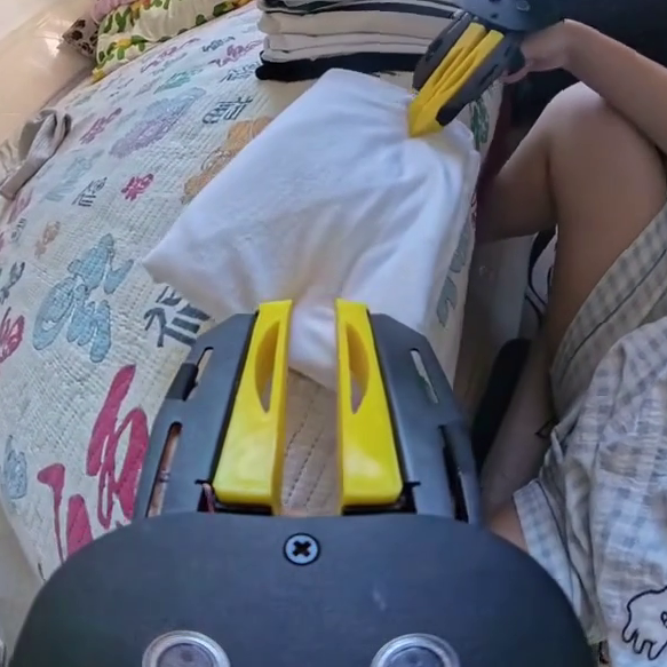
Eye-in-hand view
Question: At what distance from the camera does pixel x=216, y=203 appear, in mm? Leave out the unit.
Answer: 202

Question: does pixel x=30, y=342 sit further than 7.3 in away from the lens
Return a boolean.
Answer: true

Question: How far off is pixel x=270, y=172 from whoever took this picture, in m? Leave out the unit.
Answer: 0.212

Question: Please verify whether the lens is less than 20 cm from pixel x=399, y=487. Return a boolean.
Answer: true

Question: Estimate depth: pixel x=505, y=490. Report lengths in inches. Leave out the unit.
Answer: 19.4

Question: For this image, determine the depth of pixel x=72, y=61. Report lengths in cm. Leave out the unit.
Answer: 121.6

